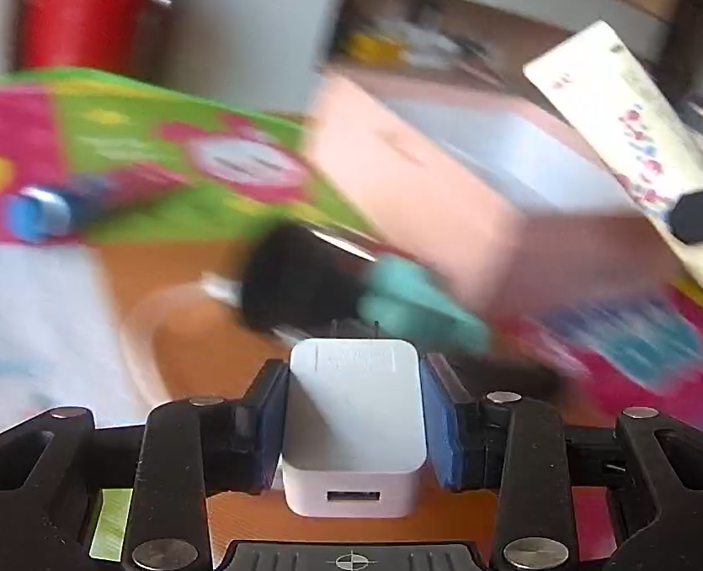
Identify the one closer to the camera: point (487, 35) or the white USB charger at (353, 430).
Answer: The nearer one is the white USB charger at (353, 430).
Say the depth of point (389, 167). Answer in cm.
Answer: The camera is 37.1 cm from point (389, 167).
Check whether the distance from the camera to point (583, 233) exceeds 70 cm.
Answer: nope
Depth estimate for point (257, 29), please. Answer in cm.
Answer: 181.1 cm.
